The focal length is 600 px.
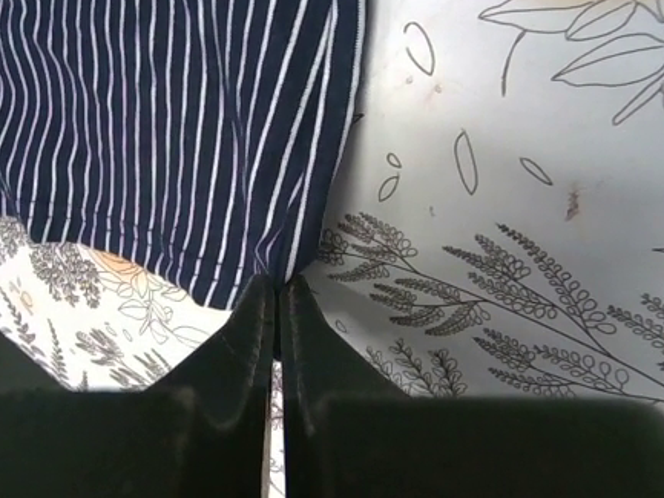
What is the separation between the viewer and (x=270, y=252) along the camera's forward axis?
153mm

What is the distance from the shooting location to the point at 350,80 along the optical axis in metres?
0.128

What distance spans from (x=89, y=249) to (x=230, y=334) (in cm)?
13.6

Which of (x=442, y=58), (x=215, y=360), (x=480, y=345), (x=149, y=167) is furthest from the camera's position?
(x=149, y=167)

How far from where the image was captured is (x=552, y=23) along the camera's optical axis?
0.104 metres

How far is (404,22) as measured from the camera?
11.8cm

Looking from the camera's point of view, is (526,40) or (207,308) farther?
(207,308)

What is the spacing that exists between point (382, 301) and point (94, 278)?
12.6 centimetres

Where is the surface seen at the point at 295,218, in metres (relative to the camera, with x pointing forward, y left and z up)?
(0.146, 0.009, 0.008)

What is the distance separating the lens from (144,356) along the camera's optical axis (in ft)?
0.733

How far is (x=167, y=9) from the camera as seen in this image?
14.5cm

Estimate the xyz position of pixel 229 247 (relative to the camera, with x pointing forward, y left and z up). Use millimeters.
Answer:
(168, 29, 1)

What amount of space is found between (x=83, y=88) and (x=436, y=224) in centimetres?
11.4

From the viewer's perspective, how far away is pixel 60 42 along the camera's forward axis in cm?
17.1

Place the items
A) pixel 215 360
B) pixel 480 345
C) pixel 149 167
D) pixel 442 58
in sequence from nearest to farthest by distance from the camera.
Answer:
pixel 215 360, pixel 442 58, pixel 480 345, pixel 149 167

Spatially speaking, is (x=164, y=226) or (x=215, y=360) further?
(x=164, y=226)

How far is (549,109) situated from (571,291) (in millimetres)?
36

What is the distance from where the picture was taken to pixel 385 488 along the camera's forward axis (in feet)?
0.106

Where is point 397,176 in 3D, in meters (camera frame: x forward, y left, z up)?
(0.133, -0.014, 0.016)

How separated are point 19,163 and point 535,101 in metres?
0.173

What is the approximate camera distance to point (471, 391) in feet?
0.477

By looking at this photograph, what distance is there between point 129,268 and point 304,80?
10.8cm

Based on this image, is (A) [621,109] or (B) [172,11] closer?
(A) [621,109]
